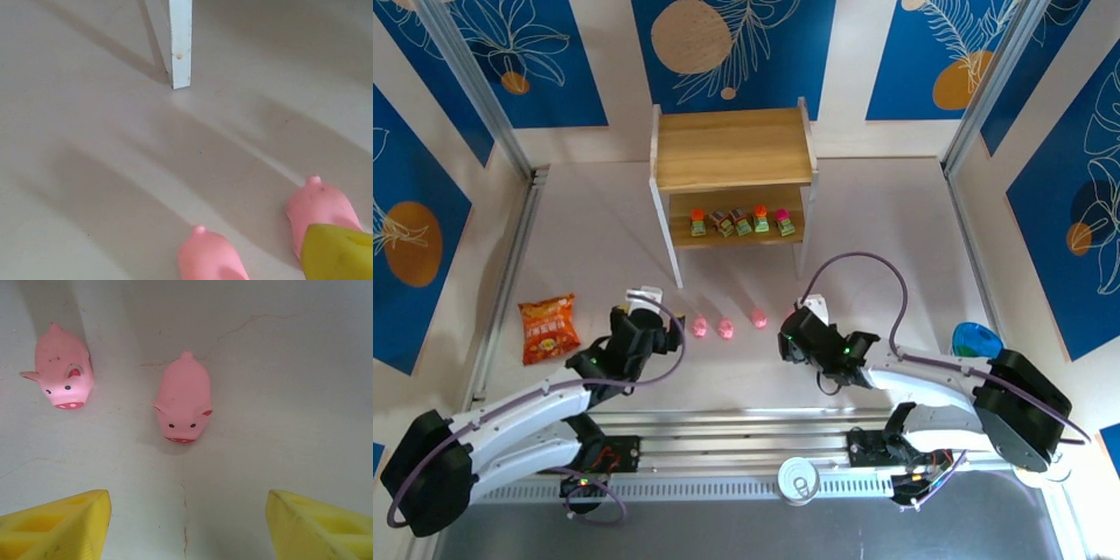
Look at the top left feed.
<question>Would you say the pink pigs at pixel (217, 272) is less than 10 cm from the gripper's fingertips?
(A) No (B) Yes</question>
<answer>B</answer>
